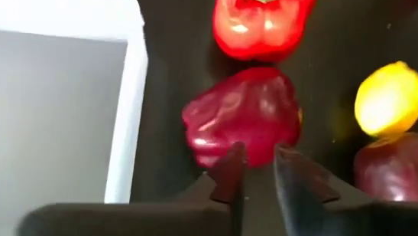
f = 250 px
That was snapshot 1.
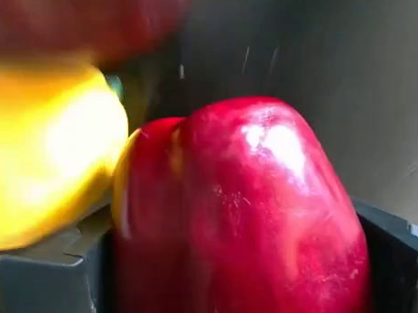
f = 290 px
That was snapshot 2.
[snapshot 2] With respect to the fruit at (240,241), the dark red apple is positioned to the left in the frame.
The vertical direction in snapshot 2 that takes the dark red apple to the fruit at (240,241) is down.
